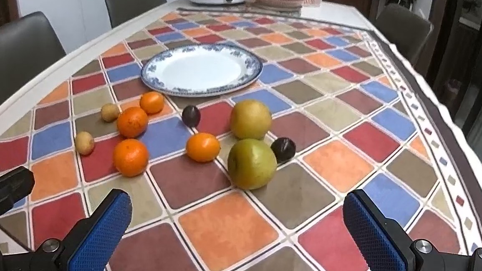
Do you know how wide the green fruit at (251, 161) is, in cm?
Best guess: 4.7 centimeters.

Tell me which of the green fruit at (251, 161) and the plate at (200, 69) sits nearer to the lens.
The green fruit is in front.

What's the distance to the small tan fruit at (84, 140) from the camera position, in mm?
270 millimeters from the camera.

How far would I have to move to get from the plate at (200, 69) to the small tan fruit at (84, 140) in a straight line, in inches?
They're about 10.1 inches apart.

